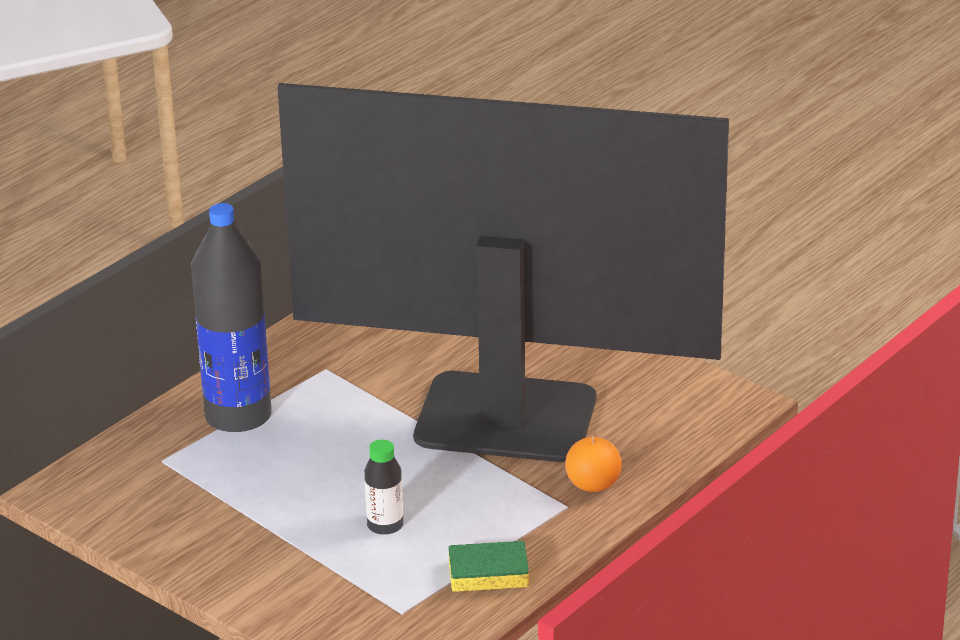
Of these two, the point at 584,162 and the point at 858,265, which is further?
the point at 858,265

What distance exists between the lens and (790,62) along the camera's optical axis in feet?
18.614

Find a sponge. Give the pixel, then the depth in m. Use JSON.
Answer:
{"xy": [488, 566], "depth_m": 3.269}

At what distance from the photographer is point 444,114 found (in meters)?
3.334

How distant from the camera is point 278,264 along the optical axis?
395.3 centimetres

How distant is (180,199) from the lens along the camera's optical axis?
16.504 ft

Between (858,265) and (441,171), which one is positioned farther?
(858,265)

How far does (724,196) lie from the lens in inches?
130.65

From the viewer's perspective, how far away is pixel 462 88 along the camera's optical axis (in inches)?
220.76

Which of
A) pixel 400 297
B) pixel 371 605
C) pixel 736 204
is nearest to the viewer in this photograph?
pixel 371 605

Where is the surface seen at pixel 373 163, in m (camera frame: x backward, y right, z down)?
(-3.392, -0.132, -0.194)

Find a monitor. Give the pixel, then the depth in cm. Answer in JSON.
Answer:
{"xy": [506, 242], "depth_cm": 340.2}

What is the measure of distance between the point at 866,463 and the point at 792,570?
16.5cm

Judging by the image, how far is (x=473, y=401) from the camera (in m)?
3.587

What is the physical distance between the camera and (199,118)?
217.44 inches

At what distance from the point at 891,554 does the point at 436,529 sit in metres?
0.568

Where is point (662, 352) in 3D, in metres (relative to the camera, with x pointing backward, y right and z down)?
(-3.460, 0.231, 0.041)

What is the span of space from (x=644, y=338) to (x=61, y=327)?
78.5 centimetres

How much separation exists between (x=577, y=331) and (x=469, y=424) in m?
0.197
